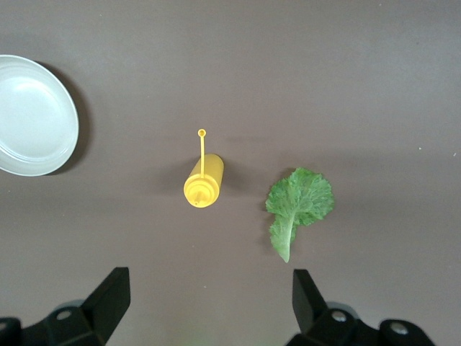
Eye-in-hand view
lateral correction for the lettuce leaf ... Right: 14 cm
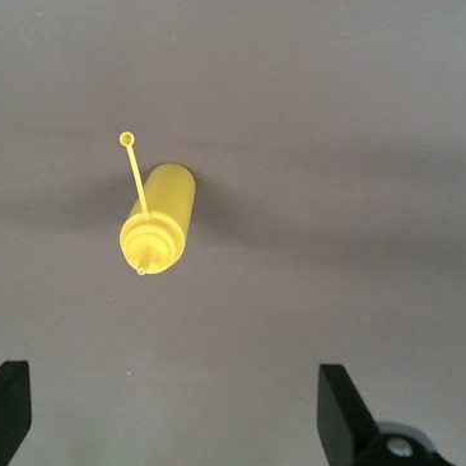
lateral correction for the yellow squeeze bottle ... Left: 3 cm
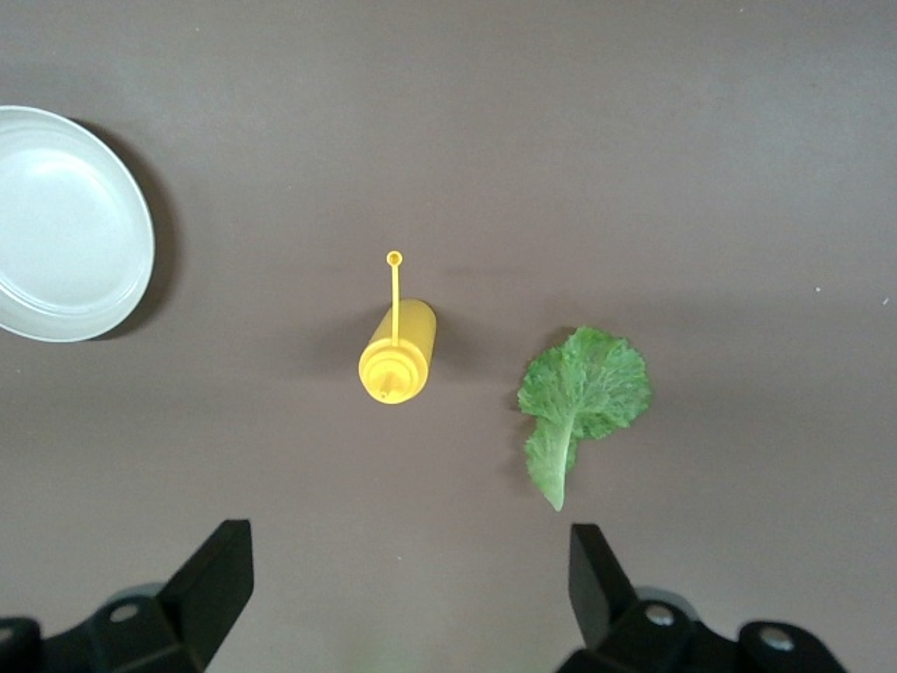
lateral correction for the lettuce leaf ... Right: 14 cm
